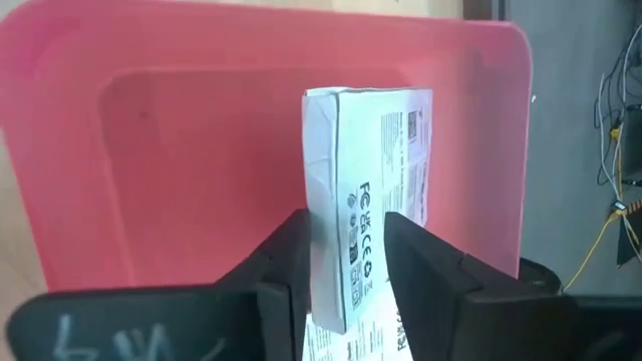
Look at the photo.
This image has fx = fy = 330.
camera distance: point (456, 238) less than point (64, 34)?

no

camera distance: point (33, 146) less than point (543, 216)?

yes

camera distance: point (138, 36) less than point (344, 156)?

no

How far into the scene is point (203, 57), counting from the camera in centimeters? No need to be exact. Reply in plain English.

Its depth is about 14 centimeters.

How long would a straight line from point (543, 216) to point (138, 36) be in centimeters? No need to be exact. Reply in plain English.

221 centimeters or so.

Work out how far point (64, 34) is from point (344, 156). [centimeters] No need to be exact. Reply in plain English.

It comes to 11 centimeters.

